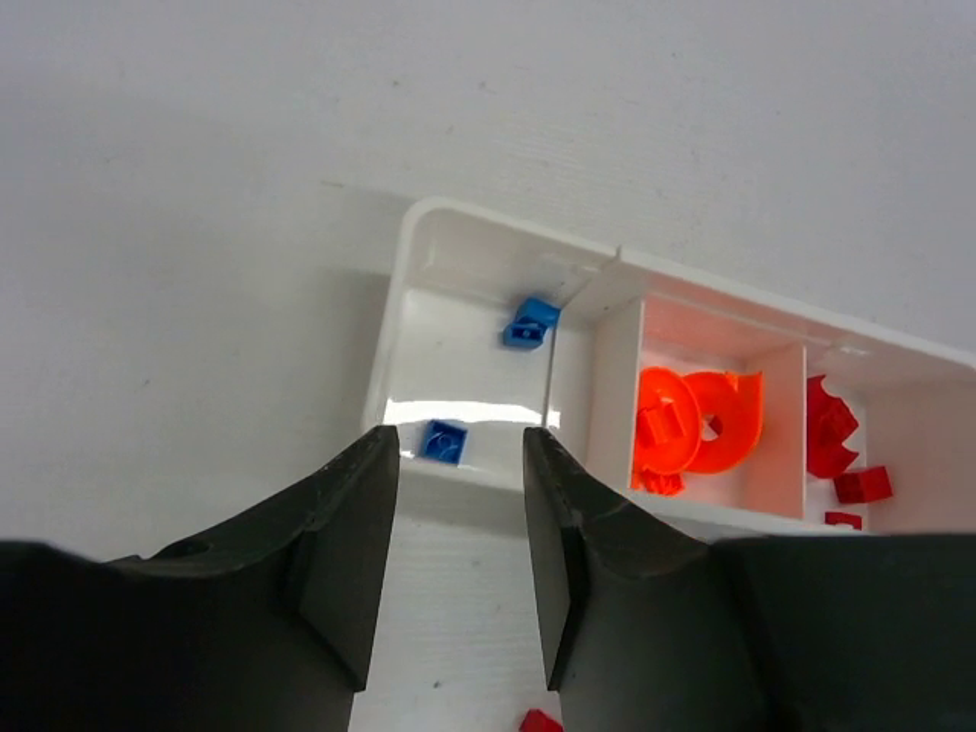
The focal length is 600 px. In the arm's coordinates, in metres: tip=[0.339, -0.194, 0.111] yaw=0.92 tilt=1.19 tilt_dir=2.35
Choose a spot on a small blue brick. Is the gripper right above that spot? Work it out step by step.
Small blue brick: pixel (537, 311)
Spot straight below the gripper: (427, 463)
Error right in the image ≈ 0.056 m
Error up in the image ≈ 0.073 m
Image right, in the arm's axes = (cos(yaw), sin(yaw)) = (cos(0.92), sin(0.92)) = (0.606, 0.796)
Image up, in the arm's axes = (-sin(yaw), cos(yaw)) = (-0.796, 0.606)
Move = error right × image right + error up × image up = 0.056 × (0.606, 0.796) + 0.073 × (-0.796, 0.606) = (-0.024, 0.089) m
Goal = tip + move = (0.339, -0.194) + (-0.024, 0.089) = (0.315, -0.105) m
Length of the move = √((-0.024)² + 0.089²) = 0.092 m
Lined up (within 0.02 m)? 0.092 ≥ 0.02, so no
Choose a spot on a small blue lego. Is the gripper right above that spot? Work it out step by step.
Small blue lego: pixel (443, 443)
Spot straight below the gripper: (427, 463)
Error right in the image ≈ 0.017 m
Error up in the image ≈ 0.016 m
Image right, in the arm's axes = (cos(yaw), sin(yaw)) = (cos(0.92), sin(0.92)) = (0.606, 0.796)
Image up, in the arm's axes = (-sin(yaw), cos(yaw)) = (-0.796, 0.606)
Move = error right × image right + error up × image up = 0.017 × (0.606, 0.796) + 0.016 × (-0.796, 0.606) = (-0.002, 0.023) m
Goal = tip + move = (0.339, -0.194) + (-0.002, 0.023) = (0.337, -0.171) m
Length of the move = √((-0.002)² + 0.023²) = 0.023 m
Lined up (within 0.02 m)? 0.023 ≥ 0.02, so no
